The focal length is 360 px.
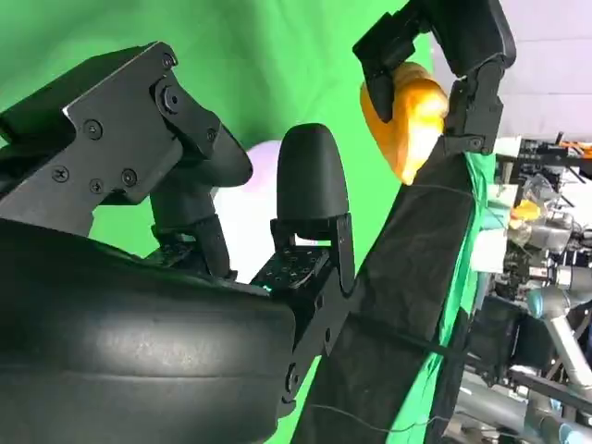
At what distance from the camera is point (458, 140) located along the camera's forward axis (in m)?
0.269

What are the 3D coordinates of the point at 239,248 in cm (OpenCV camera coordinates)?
(-5.4, 2.7, 34.3)

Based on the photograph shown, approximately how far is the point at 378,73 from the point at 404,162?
71 mm

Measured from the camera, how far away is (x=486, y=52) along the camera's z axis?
0.760 feet

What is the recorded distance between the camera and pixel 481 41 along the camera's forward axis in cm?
23.0

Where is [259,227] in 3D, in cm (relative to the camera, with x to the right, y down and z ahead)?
(-3.7, 0.7, 36.8)

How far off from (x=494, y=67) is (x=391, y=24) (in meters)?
0.078

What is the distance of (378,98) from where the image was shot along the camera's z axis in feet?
0.926

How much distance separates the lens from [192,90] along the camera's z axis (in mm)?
265

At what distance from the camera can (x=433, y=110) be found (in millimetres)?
263

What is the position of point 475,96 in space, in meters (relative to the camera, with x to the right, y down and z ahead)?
(0.127, -0.087, 0.253)

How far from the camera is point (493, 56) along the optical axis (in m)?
0.232

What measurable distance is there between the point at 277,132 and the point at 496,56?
8.12 inches

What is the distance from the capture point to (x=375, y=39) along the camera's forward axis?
266 millimetres

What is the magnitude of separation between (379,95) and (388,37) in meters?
0.041

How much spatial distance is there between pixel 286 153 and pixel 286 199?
1.6cm

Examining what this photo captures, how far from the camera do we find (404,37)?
25.8 centimetres
